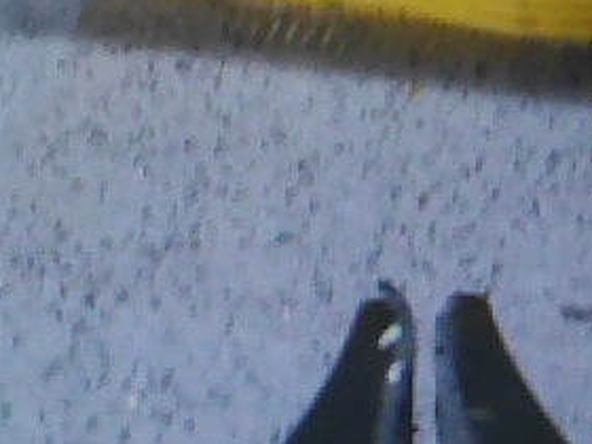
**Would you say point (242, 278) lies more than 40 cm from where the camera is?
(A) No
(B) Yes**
A

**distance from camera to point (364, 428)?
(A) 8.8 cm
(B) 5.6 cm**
A

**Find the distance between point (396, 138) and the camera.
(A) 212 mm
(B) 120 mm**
A

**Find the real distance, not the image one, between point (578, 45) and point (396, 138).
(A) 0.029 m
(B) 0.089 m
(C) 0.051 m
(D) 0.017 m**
C

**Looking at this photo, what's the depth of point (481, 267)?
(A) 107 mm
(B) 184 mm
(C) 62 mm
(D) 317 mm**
B

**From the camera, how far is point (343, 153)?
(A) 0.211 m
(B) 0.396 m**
A

